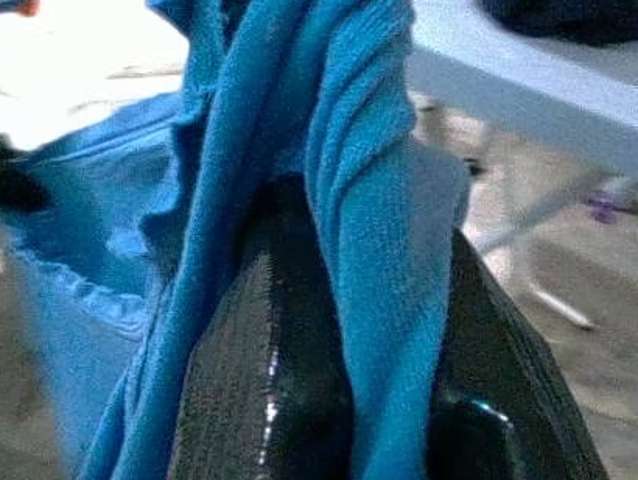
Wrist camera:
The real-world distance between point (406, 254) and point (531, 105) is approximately 0.433 metres.
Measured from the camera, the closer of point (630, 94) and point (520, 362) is point (520, 362).
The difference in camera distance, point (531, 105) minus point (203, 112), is 0.369 metres.
